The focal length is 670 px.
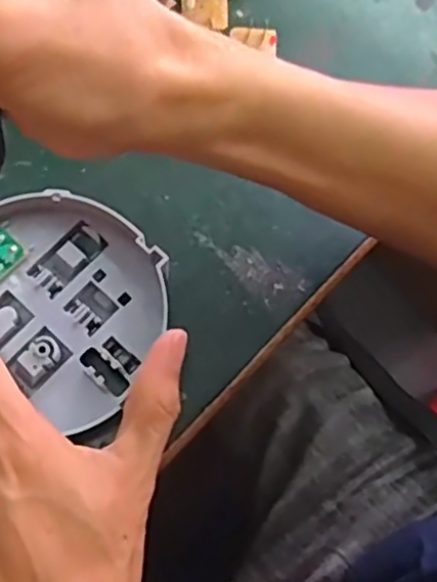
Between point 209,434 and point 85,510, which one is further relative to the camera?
point 209,434

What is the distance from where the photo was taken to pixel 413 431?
51.2 cm

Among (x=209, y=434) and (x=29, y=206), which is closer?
(x=29, y=206)

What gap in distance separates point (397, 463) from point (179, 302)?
0.882ft

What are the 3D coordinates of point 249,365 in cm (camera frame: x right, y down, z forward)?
(1.4, 3.4, 30.7)

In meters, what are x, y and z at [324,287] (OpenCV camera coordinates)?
(0.050, -0.002, 0.323)

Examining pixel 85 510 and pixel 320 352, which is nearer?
pixel 85 510

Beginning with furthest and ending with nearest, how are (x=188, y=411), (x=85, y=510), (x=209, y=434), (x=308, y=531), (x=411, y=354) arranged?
(x=411, y=354), (x=209, y=434), (x=308, y=531), (x=188, y=411), (x=85, y=510)

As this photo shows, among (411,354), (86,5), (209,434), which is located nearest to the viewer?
(86,5)

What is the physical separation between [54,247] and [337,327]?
350mm

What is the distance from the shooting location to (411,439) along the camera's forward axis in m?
0.515

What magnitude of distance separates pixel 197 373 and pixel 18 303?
0.278ft

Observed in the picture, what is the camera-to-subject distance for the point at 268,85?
0.653ft

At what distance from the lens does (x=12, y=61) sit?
0.143 meters

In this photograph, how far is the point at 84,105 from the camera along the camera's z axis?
0.539ft

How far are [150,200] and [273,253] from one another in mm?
64

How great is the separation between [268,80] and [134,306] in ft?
0.418

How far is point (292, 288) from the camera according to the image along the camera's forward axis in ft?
1.048

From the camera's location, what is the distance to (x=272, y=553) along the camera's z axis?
1.576 ft

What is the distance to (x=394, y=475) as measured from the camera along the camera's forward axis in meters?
0.503

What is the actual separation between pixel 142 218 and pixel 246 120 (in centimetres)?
12.7

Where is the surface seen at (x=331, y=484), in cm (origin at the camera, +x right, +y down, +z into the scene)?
(8.1, 14.1, 50.4)

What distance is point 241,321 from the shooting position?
31.2cm
